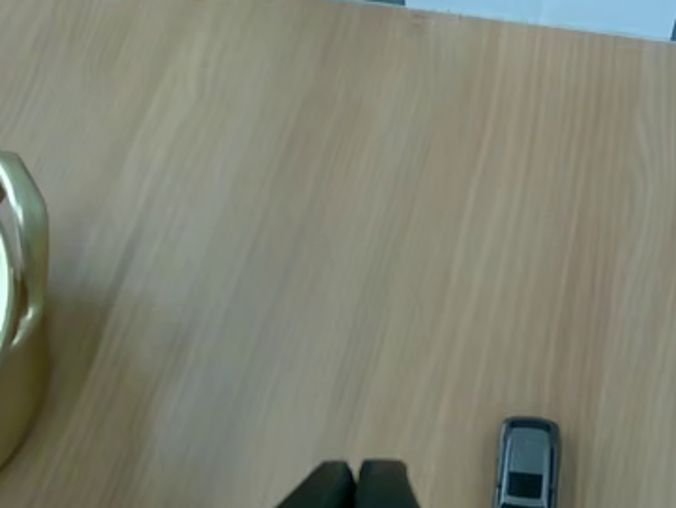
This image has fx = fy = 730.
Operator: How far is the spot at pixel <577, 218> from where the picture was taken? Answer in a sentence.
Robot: The spot at pixel <577, 218> has a depth from the camera of 35.6 cm.
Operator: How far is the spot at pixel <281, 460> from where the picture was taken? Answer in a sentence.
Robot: The spot at pixel <281, 460> has a depth from the camera of 32.6 cm.
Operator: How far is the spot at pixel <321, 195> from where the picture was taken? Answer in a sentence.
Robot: The spot at pixel <321, 195> has a depth from the camera of 38.7 cm.
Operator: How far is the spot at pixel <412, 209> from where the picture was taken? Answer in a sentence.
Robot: The spot at pixel <412, 209> has a depth from the camera of 37.4 cm.
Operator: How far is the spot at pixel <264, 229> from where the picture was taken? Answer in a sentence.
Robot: The spot at pixel <264, 229> has a depth from the camera of 38.2 cm.
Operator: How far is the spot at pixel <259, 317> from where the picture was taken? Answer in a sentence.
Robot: The spot at pixel <259, 317> has a depth from the camera of 36.0 cm.
